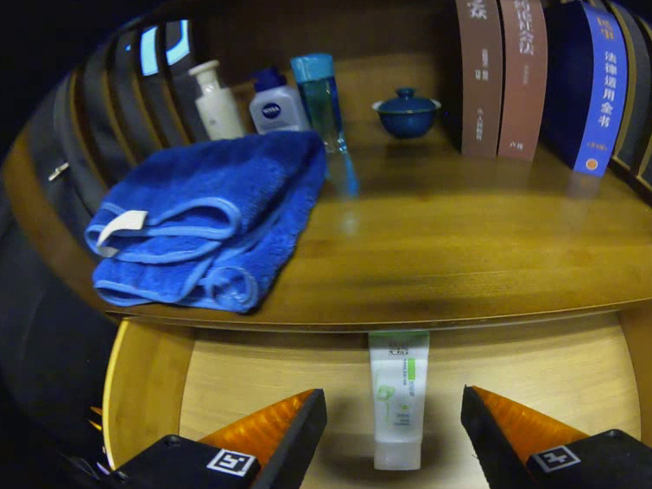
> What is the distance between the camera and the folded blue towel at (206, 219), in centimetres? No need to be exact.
16 cm, roughly.
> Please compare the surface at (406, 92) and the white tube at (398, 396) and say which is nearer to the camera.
Pretty sure it's the white tube at (398, 396).
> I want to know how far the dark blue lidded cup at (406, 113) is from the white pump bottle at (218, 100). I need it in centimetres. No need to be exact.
Around 21 cm.
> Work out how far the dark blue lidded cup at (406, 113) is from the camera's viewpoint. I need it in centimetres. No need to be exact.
Roughly 25 cm from the viewpoint.
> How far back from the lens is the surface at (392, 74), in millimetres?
Roughly 315 mm from the viewpoint.
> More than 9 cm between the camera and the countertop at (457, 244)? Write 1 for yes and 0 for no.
1
